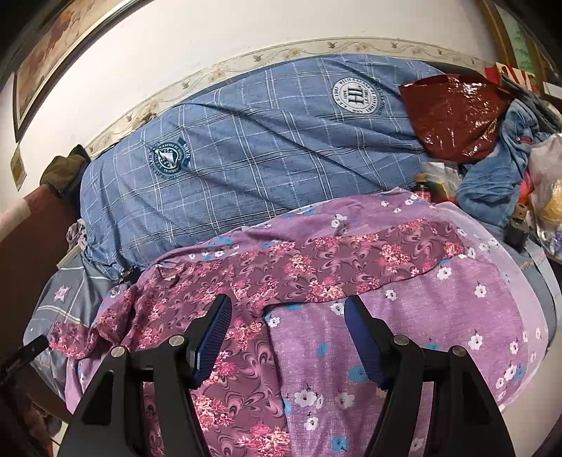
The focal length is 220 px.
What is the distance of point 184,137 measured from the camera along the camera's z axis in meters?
0.51

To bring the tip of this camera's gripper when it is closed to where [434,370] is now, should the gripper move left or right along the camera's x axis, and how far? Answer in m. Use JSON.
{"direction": "right", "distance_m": 0.055}

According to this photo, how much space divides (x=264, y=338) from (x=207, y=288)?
0.19 m

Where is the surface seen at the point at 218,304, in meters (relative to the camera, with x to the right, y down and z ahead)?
(-0.034, 0.032, 0.103)

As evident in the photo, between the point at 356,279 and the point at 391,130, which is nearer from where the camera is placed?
the point at 356,279

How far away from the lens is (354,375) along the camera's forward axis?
0.21 m

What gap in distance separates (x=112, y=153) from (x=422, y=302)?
0.94 m

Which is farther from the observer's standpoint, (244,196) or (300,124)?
(244,196)

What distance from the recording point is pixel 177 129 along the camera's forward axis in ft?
1.65

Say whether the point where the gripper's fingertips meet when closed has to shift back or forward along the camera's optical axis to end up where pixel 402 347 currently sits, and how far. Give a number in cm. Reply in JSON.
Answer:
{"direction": "back", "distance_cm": 6.4}

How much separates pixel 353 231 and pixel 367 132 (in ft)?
0.88

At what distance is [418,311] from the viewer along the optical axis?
252 mm

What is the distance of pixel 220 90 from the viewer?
50.2cm

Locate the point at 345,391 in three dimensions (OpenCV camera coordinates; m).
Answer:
(0.069, 0.172, 0.198)

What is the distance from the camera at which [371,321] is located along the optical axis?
0.09 m

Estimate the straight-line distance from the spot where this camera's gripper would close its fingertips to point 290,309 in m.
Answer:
0.21

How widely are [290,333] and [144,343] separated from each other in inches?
11.59

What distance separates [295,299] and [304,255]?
116 millimetres

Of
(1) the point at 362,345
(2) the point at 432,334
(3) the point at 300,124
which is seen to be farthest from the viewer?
(3) the point at 300,124

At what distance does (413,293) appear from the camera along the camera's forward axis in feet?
0.91

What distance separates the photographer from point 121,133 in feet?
2.19

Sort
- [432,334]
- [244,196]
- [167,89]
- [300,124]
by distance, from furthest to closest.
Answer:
1. [167,89]
2. [244,196]
3. [300,124]
4. [432,334]

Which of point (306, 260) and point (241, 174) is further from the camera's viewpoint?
point (241, 174)

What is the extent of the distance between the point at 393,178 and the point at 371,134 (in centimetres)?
13.4

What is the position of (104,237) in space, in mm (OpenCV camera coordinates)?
(-631, -12, 563)

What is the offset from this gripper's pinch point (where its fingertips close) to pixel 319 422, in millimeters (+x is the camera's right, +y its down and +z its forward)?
(37, 165, 47)

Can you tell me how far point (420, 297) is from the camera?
267 mm
